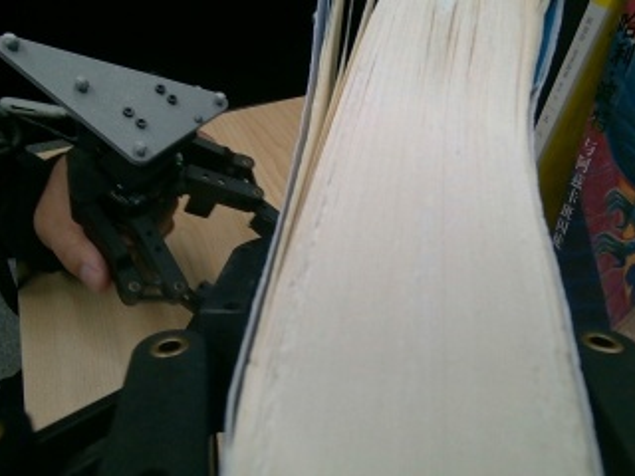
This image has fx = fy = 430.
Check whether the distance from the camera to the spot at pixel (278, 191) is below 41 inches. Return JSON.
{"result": true}

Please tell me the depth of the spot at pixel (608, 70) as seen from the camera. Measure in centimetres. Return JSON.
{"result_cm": 23.1}

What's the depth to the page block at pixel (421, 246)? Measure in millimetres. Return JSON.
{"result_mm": 76}

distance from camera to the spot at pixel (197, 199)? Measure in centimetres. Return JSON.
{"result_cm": 28.5}

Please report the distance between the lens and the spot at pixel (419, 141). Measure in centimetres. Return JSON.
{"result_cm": 9.0}

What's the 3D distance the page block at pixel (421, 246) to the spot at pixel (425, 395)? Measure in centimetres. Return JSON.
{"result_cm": 2.6}

